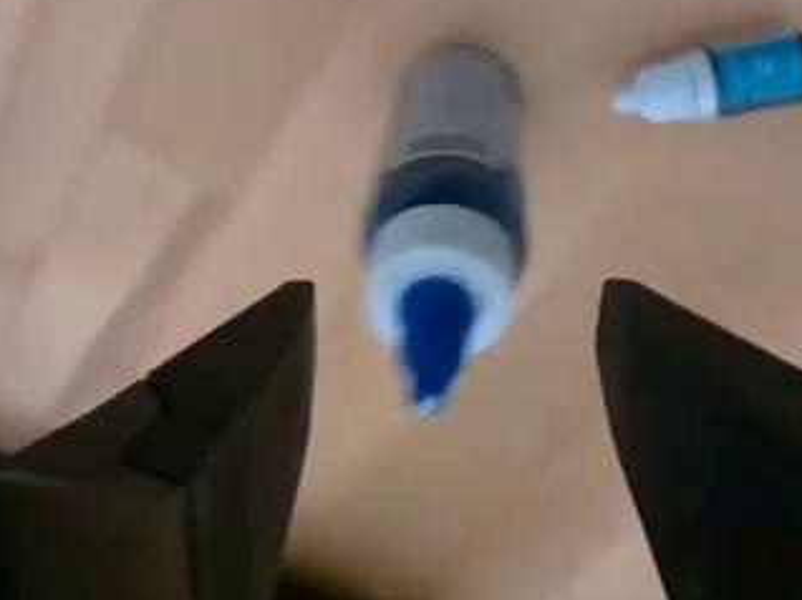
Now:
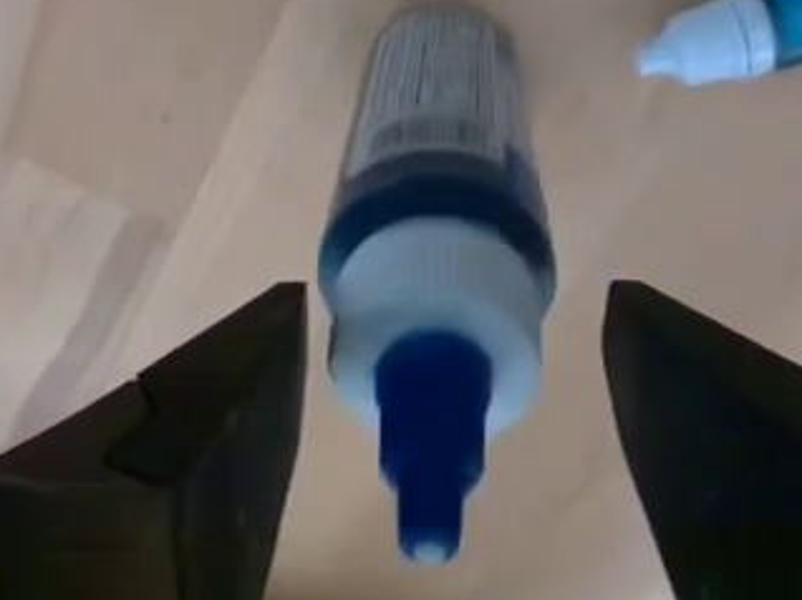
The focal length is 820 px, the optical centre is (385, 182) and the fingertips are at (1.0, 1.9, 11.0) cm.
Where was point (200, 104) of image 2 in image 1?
[263, 106]
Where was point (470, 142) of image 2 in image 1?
[477, 153]
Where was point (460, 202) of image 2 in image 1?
[466, 195]
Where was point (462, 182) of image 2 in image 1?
[470, 182]
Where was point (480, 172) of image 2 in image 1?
[483, 176]
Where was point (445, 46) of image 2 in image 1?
[463, 79]
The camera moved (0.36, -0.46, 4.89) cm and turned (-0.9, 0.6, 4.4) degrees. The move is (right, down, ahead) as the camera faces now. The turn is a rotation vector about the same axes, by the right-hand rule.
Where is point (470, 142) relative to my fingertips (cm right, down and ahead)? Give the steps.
Same point in image 1: (477, 153)
Lens distortion: small
Corrected for the turn = (477, 153) rotated by (0.9, -0.6, -4.4) degrees = (465, 134)
Parallax in y = 134 − 142 = -8 px, too small to triangulate
Depth by eye ≈ 11.8 cm
Right of the camera = (x − centre x) × depth ÷ focal length = (470 − 385) × 11.8 ÷ 820 = 1.2 cm
Down from the camera = (y − centre y) × depth ÷ focal length = (142 − 182) × 11.8 ÷ 820 = -0.6 cm
Offset = (right, down, depth) − fingertips = (1.2, -0.6, 11.8) − (1.0, 1.9, 11.0) = (0.2, -2.5, 0.8) cm
Between the fingers? no
